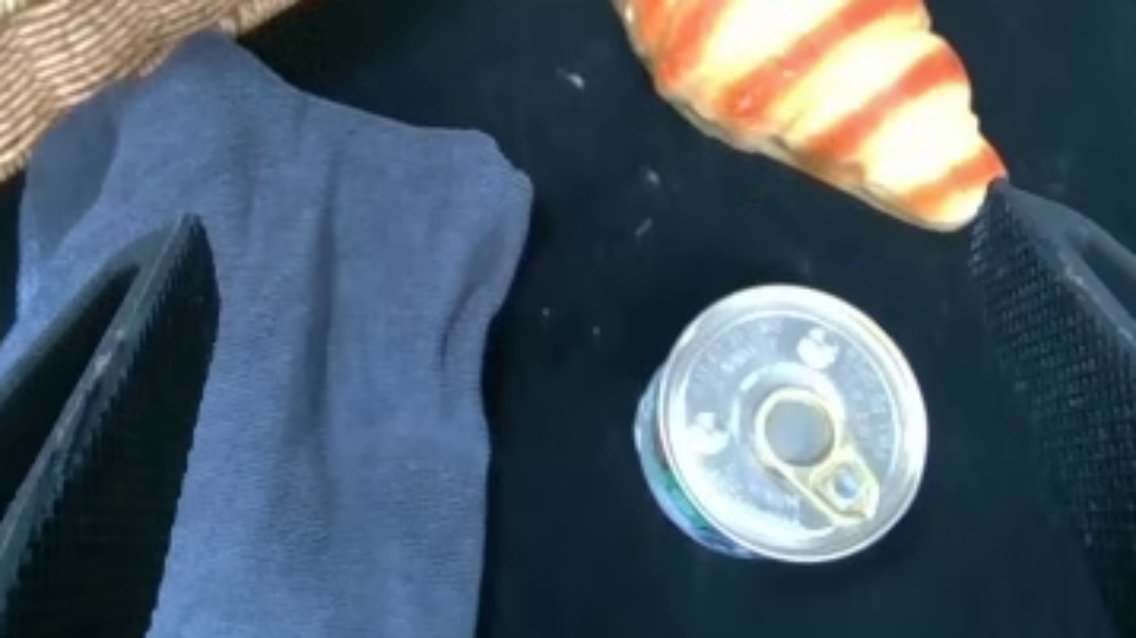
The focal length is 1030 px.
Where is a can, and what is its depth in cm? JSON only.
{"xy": [779, 414], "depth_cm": 24.7}
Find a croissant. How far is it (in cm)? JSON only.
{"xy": [794, 52], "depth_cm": 28.0}
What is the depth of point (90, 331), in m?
0.10
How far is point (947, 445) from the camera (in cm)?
28.4
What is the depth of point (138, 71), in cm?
27.9
